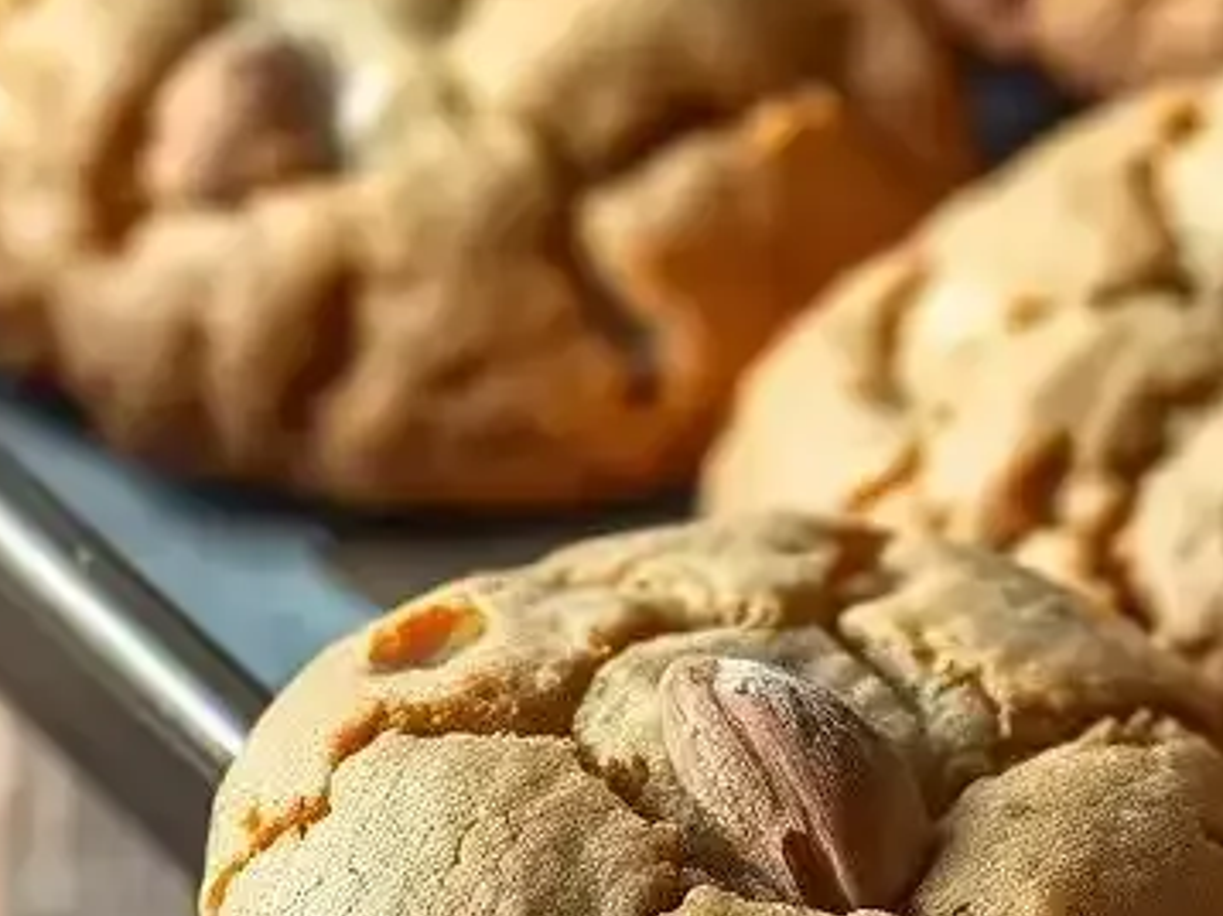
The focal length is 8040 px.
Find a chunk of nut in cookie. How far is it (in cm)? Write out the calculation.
Location: (794, 784)
Opposite edges: (667, 671), (910, 886)
Size in pixels = sqrt((910 - 667)^2 + (886 - 671)^2) = 324 px
True size: about 2.0 cm
Depth = focal length * true size / size in pixels = 8040 * 2.0 / 324 = 49.6 cm
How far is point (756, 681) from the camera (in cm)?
49.5
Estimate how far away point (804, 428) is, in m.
0.56
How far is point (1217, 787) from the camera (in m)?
0.50
